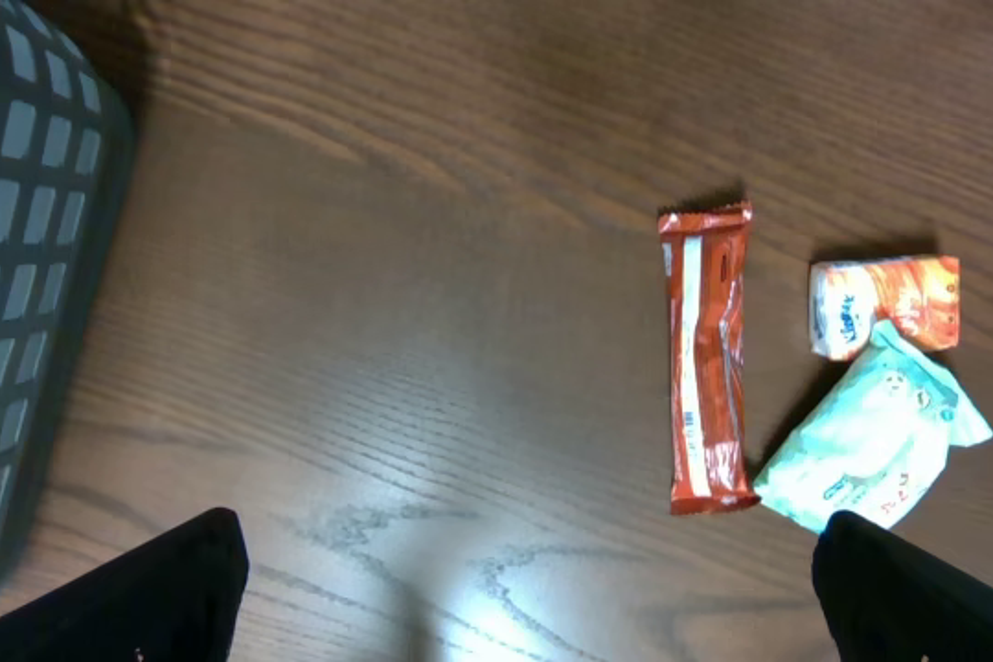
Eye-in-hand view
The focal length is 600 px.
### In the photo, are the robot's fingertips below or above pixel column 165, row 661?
In the photo, the robot's fingertips are above pixel column 165, row 661.

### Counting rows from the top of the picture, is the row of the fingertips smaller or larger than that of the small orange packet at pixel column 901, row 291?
The row number is larger for the fingertips.

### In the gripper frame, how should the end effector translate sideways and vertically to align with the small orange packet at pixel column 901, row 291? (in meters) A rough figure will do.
Aligning the claw with the small orange packet at pixel column 901, row 291 in the gripper's own frame takes 0.21m to the right and 0.05m down.

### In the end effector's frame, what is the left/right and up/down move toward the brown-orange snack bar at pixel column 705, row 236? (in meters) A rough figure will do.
It's 0.10m to the right and 0.03m down in the gripper's frame.

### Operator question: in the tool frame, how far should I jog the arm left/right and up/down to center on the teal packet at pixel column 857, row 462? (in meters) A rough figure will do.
In gripper coordinates, pointing the fingers straight at the teal packet at pixel column 857, row 462 calls for a shift of 0.18m to the right and 0.14m down.

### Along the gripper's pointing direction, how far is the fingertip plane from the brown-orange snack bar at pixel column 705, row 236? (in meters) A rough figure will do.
Still 0.26m.

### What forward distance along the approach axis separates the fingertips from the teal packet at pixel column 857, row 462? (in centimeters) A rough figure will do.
Something like 19cm.

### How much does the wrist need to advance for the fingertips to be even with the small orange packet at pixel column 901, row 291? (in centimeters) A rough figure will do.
Something like 23cm.

